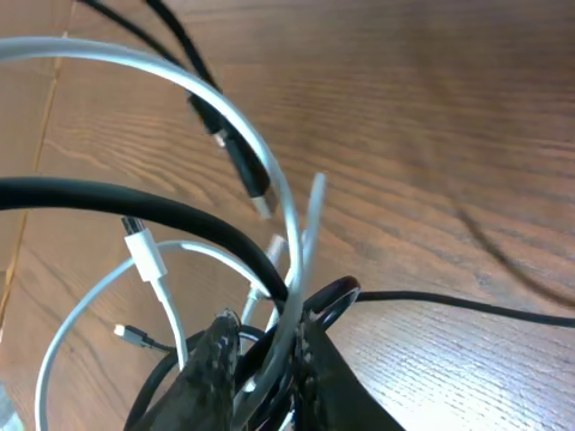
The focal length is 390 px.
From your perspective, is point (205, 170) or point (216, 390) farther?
point (205, 170)

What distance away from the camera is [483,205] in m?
0.235

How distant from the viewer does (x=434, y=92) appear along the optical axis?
261 millimetres

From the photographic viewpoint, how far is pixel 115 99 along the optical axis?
53.5 centimetres

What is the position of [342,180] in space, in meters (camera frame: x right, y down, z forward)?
(0.040, -0.026, 0.295)

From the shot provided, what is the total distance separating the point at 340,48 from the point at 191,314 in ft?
0.910

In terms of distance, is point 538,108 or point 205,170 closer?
point 538,108

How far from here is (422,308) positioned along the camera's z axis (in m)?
0.249

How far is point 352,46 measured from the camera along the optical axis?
0.996 ft

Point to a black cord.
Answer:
(59, 198)

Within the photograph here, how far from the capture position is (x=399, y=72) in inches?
10.92

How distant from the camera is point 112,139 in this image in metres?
0.525

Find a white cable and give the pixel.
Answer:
[290, 224]

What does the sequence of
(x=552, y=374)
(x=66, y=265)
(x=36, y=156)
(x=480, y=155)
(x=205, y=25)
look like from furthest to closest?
(x=36, y=156) → (x=66, y=265) → (x=205, y=25) → (x=480, y=155) → (x=552, y=374)

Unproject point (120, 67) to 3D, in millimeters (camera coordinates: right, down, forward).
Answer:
(-241, -213, 539)

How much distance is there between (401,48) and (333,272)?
0.166m

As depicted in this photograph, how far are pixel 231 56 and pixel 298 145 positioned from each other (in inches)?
5.48

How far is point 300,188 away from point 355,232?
0.203ft

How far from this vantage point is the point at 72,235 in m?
0.568
